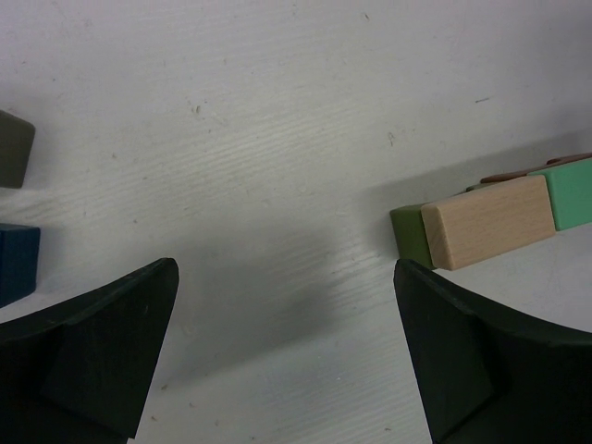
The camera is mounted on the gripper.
To correct an aim that landed on the blue notched block at (19,240) when the light green stepped block at (570,179) was the target, which way in the image should it move, right or left?
Answer: right
Someone sees this photo reflected in a mirror. Which half, right or left, should they look at to find the blue notched block at (19,240)?
Answer: right
